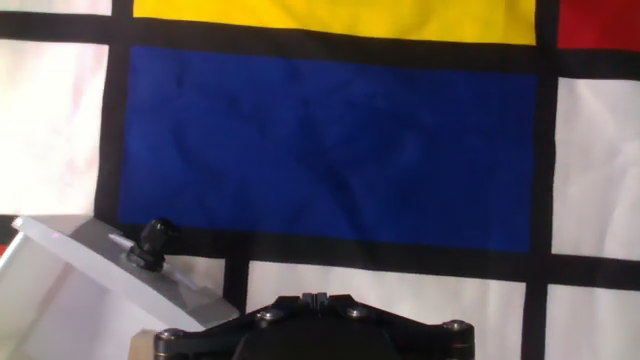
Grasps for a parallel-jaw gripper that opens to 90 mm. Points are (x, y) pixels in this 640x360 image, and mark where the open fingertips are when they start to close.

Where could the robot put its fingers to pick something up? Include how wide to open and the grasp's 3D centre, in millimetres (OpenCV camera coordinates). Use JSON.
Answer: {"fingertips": [[91, 291], [137, 213]], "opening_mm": 66, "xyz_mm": [-156, 57, 340]}

